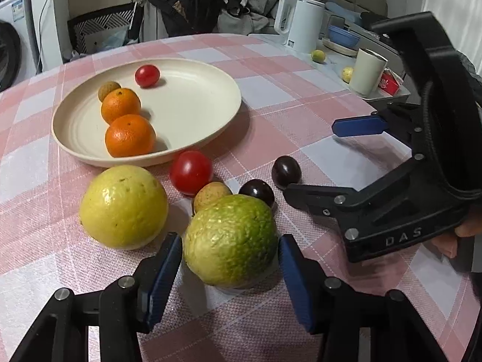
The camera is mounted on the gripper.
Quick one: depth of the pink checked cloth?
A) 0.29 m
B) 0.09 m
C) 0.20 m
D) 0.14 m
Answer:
B
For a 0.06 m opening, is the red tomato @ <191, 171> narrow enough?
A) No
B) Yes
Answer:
B
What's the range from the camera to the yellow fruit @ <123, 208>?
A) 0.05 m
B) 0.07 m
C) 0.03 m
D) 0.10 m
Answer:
D
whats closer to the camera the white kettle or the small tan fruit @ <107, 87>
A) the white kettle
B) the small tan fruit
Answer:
B
